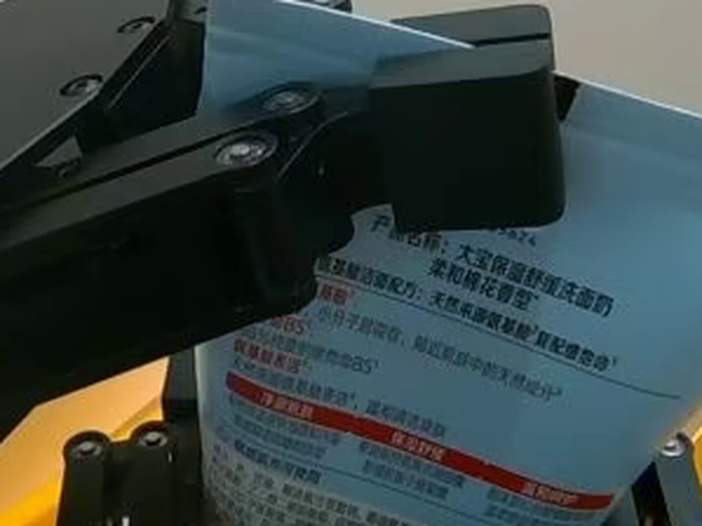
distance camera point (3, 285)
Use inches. 3.5
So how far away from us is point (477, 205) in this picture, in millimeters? 93
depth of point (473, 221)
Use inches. 3.7
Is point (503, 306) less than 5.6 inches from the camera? Yes.
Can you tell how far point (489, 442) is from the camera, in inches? 4.5
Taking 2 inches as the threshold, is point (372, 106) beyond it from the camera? Yes.
